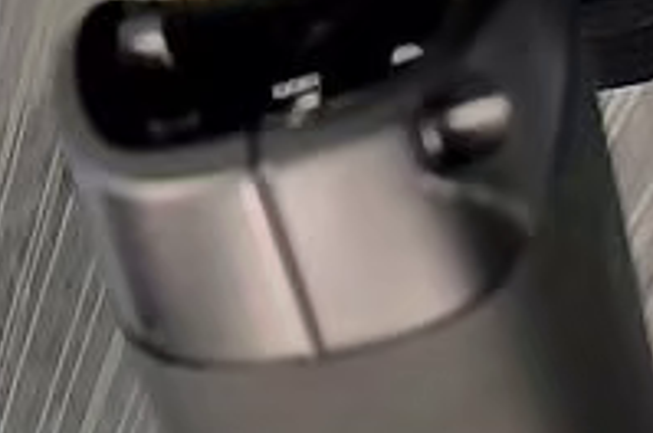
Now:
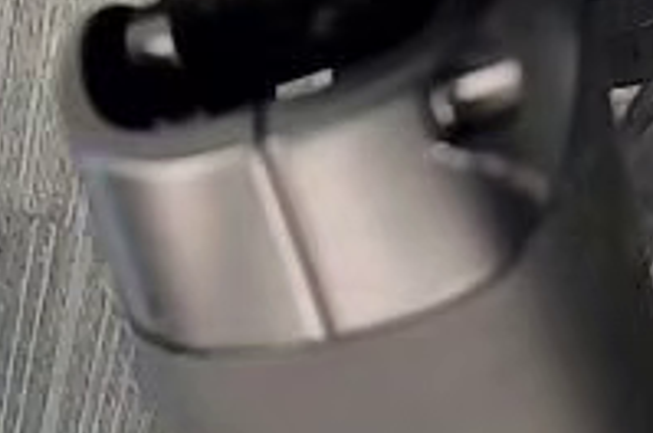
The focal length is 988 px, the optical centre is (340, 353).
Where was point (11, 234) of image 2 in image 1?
hidden
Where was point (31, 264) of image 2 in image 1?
hidden
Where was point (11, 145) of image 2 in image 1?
hidden
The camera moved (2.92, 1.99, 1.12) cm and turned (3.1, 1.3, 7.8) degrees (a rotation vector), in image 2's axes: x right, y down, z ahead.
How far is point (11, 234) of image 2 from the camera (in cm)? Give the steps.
Match in image 1: hidden, so can't triangulate
Depth ≈ 71.8 cm
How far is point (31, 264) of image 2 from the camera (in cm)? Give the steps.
Match in image 1: hidden, so can't triangulate
Depth ≈ 72.1 cm
